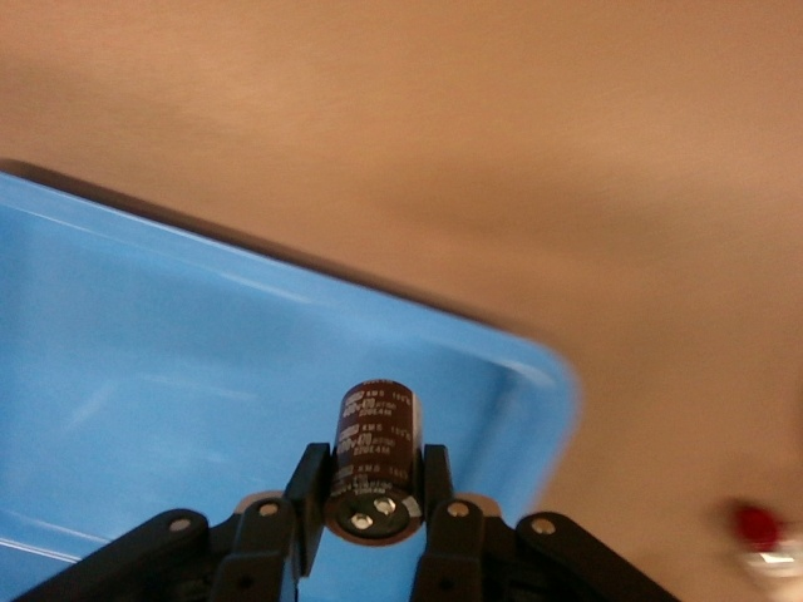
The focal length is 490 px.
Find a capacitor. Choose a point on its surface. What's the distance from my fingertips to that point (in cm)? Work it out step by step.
Where the fingertips would meet: at (374, 490), depth ≈ 16.4 cm
Capacitor: at (372, 508), depth ≈ 13.4 cm
Forward = object depth − fingertip depth = 13.4 − 16.4 = -3.0 cm
Right of the fingertips ≈ 0.1 cm
Down from the fingertips ≈ -0.6 cm
Distance = √(forward² + right² + down²) = √((-3.0)² + 0.1² + (-0.6)²) = 3.1 cm
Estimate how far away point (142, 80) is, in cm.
21.6
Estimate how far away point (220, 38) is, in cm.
21.1
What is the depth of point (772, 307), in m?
0.247
